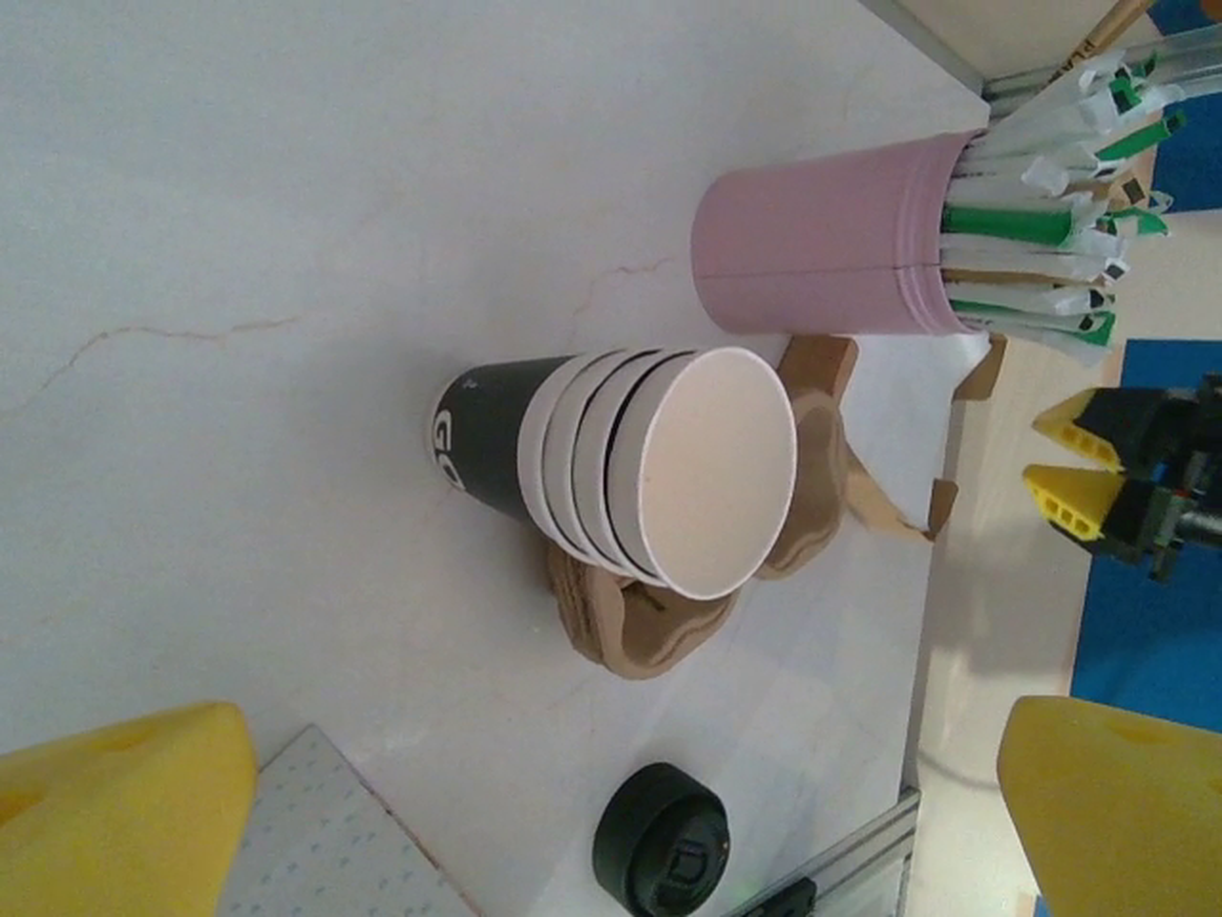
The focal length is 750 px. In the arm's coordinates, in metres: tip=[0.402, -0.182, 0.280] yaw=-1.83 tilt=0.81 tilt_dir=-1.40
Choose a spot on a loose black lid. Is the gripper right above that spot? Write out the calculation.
Loose black lid: pixel (661, 841)
Spot straight below the gripper: (150, 486)
Gap right in the picture: about 0.241 m
Gap up in the picture: about -0.249 m
Picture right, in the arm's axes = (cos(yaw), sin(yaw)) = (cos(-1.83), sin(-1.83)) = (-0.256, -0.967)
Picture up, in the arm's axes = (-sin(yaw), cos(yaw)) = (0.967, -0.256)
Move = gap right * picture right + gap up * picture up = 0.241 * (-0.256, -0.967) + (-0.249) * (0.967, -0.256) = (-0.302, -0.169) m
Goal = tip + move = (0.402, -0.182) + (-0.302, -0.169) = (0.100, -0.351) m
Length of the move = sqrt((-0.302)^2 + (-0.169)^2) = 0.346 m
Lined up (within 0.02 m)? 0.346 >= 0.02, so no
